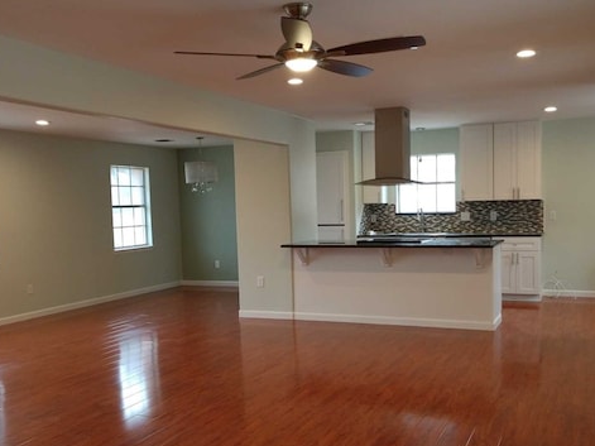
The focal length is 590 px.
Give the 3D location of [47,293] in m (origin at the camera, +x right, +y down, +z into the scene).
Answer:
(-3.29, 0.94, 7.86)

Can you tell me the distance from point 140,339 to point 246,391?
89.4 inches

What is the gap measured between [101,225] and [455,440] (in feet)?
22.4

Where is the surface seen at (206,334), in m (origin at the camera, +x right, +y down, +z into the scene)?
(-0.95, 1.17, 6.19)

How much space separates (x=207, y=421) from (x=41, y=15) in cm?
249

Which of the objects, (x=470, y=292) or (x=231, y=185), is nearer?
(x=470, y=292)

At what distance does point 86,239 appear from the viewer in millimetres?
8503

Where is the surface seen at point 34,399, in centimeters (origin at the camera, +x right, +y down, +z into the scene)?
(-185, 125, 416)

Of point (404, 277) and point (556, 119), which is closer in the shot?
point (404, 277)

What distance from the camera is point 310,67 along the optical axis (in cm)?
314

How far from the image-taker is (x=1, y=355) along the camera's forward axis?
557cm

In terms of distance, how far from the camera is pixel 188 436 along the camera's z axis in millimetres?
3372

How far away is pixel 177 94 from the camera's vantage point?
4997 mm

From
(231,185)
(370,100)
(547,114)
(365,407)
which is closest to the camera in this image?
(365,407)

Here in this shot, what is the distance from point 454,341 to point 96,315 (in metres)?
4.58

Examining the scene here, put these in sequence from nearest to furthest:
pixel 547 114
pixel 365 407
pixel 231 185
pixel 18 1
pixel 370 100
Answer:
pixel 18 1
pixel 365 407
pixel 370 100
pixel 547 114
pixel 231 185

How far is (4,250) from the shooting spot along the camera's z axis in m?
7.35

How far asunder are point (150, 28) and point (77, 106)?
0.93 metres

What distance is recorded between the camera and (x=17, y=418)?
3790 mm

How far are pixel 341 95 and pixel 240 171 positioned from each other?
1.92 meters

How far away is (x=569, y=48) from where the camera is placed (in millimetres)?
4056

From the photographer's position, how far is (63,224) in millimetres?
8152

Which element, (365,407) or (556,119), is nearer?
(365,407)
